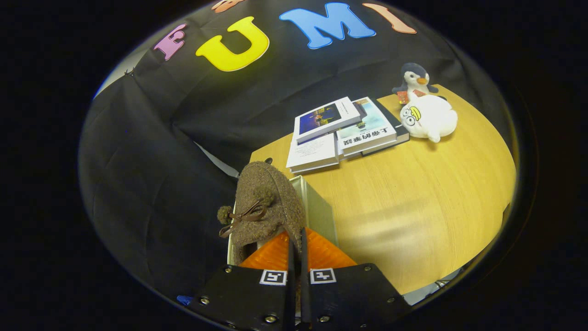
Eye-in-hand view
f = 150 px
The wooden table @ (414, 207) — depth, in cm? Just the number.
26.9
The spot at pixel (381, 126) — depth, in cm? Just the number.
36.8
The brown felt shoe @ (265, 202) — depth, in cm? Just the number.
14.8
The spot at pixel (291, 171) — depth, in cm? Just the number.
49.8
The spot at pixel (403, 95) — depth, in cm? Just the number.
35.2
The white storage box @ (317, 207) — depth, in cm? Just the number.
28.1
